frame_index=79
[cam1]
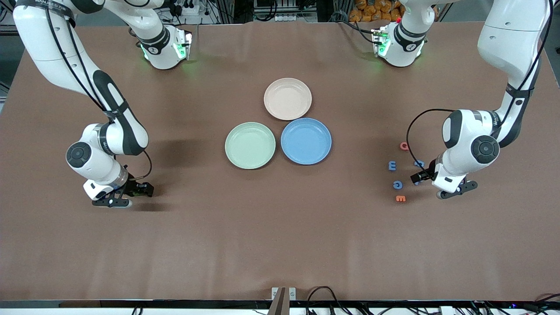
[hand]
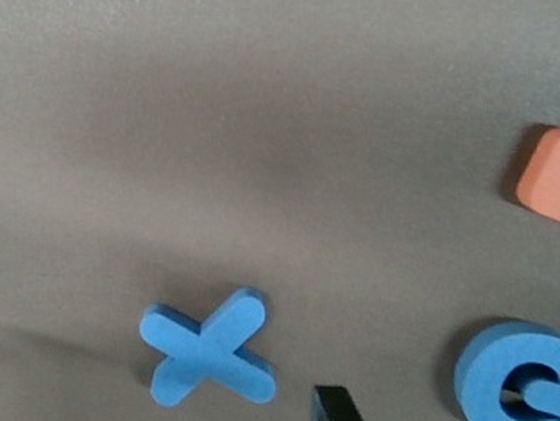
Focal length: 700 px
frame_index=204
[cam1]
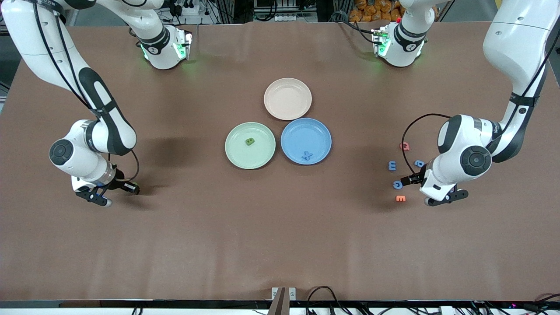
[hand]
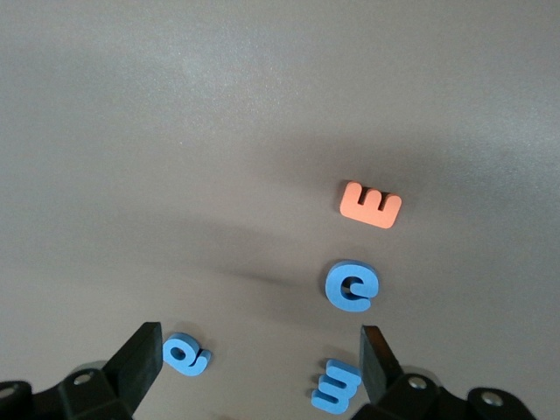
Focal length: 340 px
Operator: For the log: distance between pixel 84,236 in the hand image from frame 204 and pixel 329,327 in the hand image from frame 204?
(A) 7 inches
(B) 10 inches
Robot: A
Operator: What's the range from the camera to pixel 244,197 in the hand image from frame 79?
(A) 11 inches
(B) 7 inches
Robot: B
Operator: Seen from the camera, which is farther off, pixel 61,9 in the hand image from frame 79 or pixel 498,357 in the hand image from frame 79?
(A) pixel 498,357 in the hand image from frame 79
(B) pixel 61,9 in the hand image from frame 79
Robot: A
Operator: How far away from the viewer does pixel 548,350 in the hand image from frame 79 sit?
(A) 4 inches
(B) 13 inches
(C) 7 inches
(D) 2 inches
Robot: C
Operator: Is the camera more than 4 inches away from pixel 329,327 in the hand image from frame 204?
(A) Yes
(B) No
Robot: A
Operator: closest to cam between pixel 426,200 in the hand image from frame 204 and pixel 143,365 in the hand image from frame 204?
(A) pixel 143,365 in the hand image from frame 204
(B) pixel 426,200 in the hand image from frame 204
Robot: A
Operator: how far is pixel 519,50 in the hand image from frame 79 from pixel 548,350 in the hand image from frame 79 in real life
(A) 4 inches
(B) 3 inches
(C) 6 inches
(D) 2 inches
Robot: B
